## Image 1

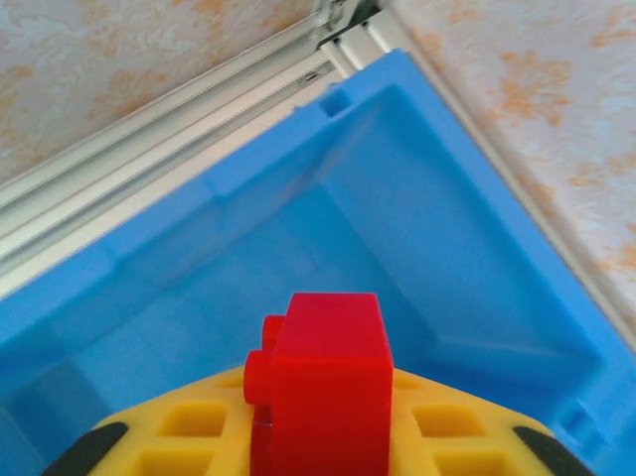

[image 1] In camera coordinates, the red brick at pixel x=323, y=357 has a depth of 6.2 cm.
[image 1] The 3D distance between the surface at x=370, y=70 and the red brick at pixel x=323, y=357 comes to 11.5 cm.
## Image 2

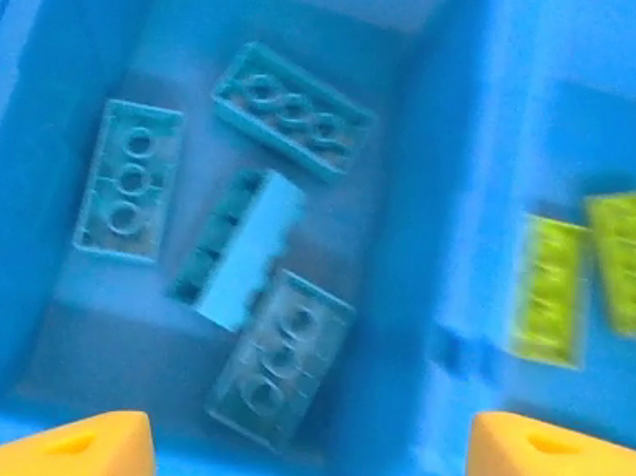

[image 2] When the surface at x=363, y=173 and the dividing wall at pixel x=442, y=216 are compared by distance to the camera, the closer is the dividing wall at pixel x=442, y=216.
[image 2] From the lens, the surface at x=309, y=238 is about 29.4 cm away.
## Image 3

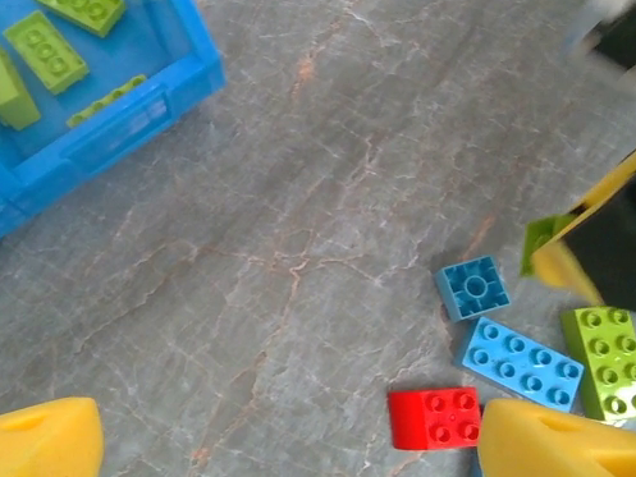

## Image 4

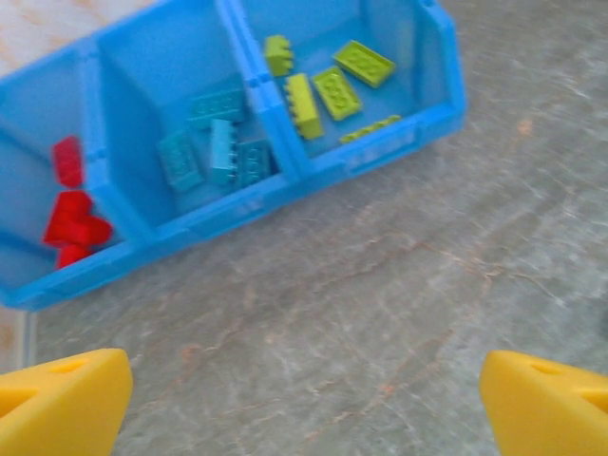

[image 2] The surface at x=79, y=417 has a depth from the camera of 24.2 cm.
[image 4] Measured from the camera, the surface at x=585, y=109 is 34.3 cm away.
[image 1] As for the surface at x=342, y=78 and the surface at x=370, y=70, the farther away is the surface at x=342, y=78.
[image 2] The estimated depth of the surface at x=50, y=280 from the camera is 26.1 cm.
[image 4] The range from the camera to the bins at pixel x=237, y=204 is 33.2 cm.
